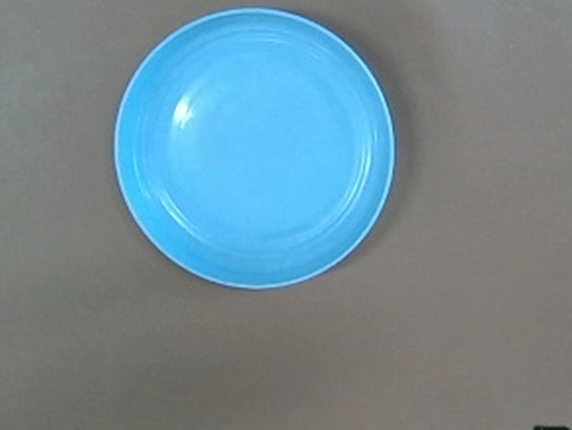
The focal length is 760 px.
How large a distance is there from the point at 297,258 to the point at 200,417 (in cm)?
15.0

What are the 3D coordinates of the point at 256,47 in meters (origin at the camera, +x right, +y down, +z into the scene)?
(-0.020, -0.119, 0.537)

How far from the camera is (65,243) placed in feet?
1.934

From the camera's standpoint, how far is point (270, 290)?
578mm

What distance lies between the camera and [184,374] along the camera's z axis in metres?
0.598

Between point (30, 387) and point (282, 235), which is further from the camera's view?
point (30, 387)

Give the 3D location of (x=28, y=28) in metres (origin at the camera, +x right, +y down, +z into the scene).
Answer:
(-0.187, -0.137, 0.562)

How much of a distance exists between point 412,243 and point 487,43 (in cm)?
15.5

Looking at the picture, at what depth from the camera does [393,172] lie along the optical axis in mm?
531

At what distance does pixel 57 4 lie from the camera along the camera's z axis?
0.556 metres

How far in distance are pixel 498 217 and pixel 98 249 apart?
0.983ft

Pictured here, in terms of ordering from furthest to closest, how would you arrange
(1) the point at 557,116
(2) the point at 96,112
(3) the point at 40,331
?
(3) the point at 40,331, (2) the point at 96,112, (1) the point at 557,116

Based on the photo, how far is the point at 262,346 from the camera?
0.586 m

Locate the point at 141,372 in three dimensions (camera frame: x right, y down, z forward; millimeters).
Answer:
(-109, 119, 602)

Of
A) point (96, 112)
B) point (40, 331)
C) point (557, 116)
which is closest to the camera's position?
point (557, 116)

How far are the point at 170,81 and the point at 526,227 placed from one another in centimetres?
27.9

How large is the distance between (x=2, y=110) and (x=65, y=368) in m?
0.201

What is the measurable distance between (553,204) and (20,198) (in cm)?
39.6

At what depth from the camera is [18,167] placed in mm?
583

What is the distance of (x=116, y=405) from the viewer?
609 millimetres

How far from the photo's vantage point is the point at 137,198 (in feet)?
1.823

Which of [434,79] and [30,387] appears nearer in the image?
[434,79]
